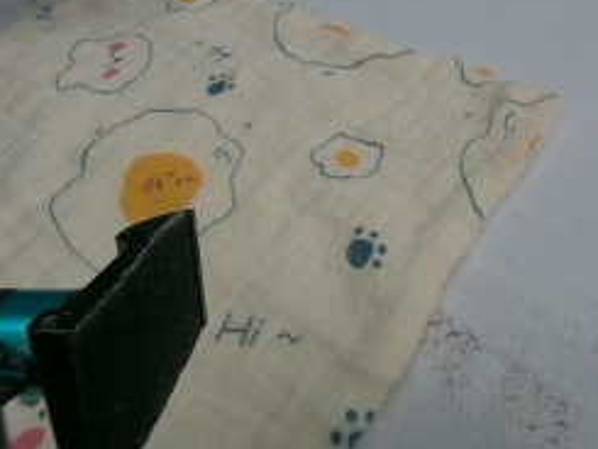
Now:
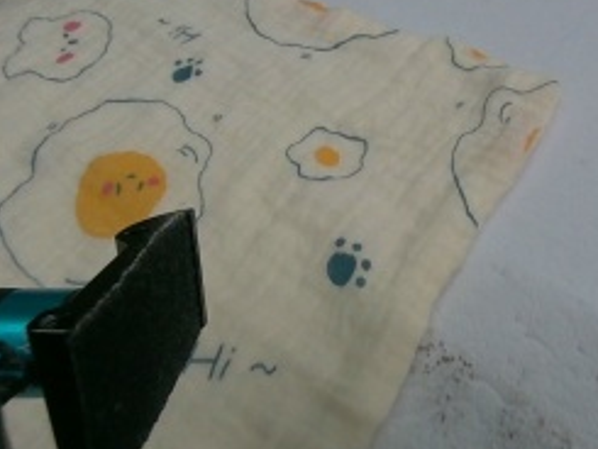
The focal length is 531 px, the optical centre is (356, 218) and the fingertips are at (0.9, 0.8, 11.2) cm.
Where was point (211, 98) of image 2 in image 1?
[242, 109]
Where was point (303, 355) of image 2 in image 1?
[325, 325]
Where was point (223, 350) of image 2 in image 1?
[252, 321]
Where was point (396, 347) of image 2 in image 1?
[409, 319]
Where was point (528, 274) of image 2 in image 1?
[529, 261]
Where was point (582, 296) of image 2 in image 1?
[579, 281]
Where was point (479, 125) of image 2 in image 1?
[485, 133]
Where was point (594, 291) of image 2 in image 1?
[590, 278]
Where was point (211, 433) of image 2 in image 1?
[241, 391]
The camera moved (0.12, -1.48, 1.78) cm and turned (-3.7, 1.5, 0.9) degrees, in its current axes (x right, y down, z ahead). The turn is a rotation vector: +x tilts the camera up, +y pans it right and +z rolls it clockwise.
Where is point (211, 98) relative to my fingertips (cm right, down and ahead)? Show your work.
In image 1: (242, 109)
Lens distortion: small
Without the rotation = (242, 109) rotated by (3.7, -1.5, -0.9) degrees = (223, 74)
Shift in y = 74 - 98 = -24 px
Pixels from centre = 74 - 218 = -144 px
Depth = (focal length * move down - pixels from centre * move ahead) / shift = (531 * (-1.48) - (-144) * 1.78) / (-24) = (-785.88 - (-256.32)) / (-24) = -529.56 / (-24) = 22.1 cm
Right of the camera = (x - centre x) * depth / focal length = (211 - 356) * 22.1 / 531 = -6.0 cm
Down from the camera = (y - centre y) * depth / focal length = (98 - 218) * 22.1 / 531 = -5.0 cm
Offset = (right, down, depth) - fingertips = (-6.0, -5.0, 22.1) - (0.9, 0.8, 11.2) = (-6.9, -5.8, 10.9) cm
Between the fingers? no
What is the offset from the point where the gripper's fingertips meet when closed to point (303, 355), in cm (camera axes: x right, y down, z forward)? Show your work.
In image 1: (325, 325)
Lens distortion: small
Without the rotation = (325, 325) rotated by (3.7, -1.5, -0.9) degrees = (313, 290)
Shift in y = 290 - 355 = -65 px
Pixels from centre = 290 - 218 = 72 px
Depth = (focal length * move down - pixels from centre * move ahead) / shift = (531 * (-1.48) - 72 * 1.78) / (-65) = (-785.88 - 128.16) / (-65) = -914.04 / (-65) = 14.1 cm
Right of the camera = (x - centre x) * depth / focal length = (303 - 356) * 14.1 / 531 = -1.4 cm
Down from the camera = (y - centre y) * depth / focal length = (355 - 218) * 14.1 / 531 = 3.6 cm
Offset = (right, down, depth) - fingertips = (-1.4, 3.6, 14.1) - (0.9, 0.8, 11.2) = (-2.3, 2.8, 2.9) cm
Between the fingers? no
